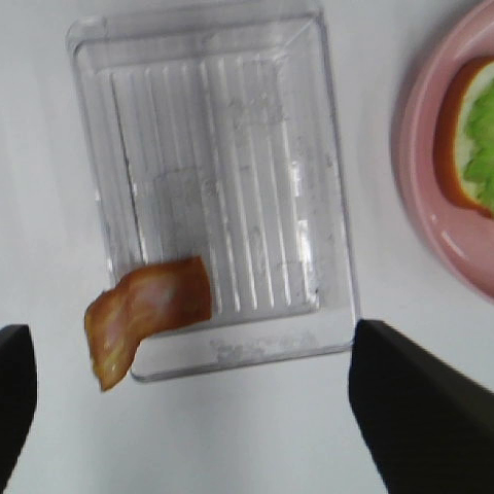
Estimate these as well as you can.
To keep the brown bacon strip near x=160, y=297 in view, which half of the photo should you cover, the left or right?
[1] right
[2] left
1
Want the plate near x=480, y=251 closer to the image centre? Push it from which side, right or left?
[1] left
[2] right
2
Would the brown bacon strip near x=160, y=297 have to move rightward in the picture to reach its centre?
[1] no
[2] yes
2
